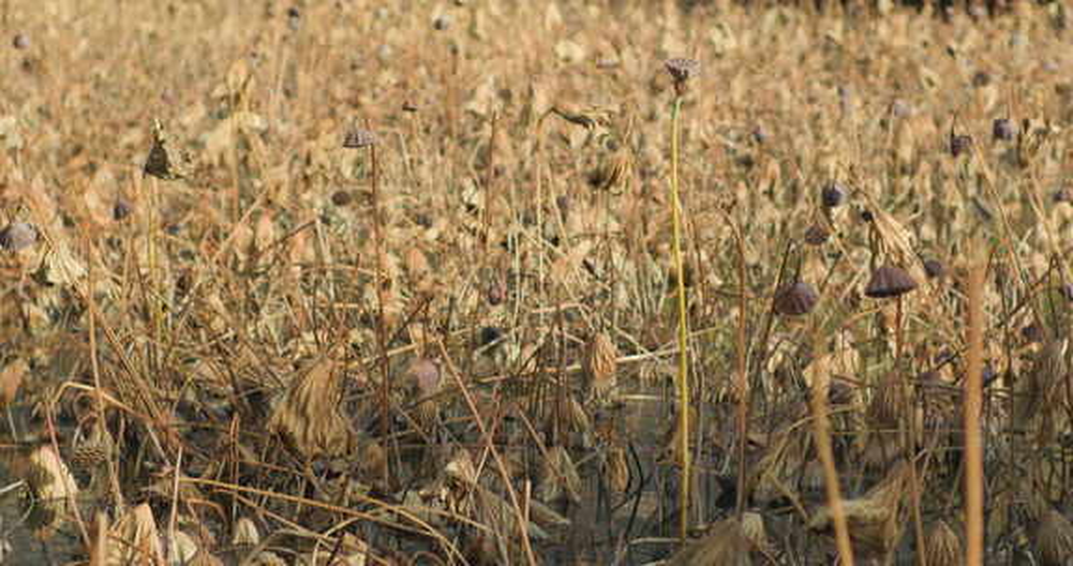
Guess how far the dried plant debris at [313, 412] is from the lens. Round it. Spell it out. four hundred fifty-nine centimetres
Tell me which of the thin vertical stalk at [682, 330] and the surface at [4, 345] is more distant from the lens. the surface at [4, 345]
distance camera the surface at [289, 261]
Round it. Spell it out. six hundred ninety-six centimetres
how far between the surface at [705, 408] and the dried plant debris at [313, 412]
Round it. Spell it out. one hundred seventy-seven centimetres
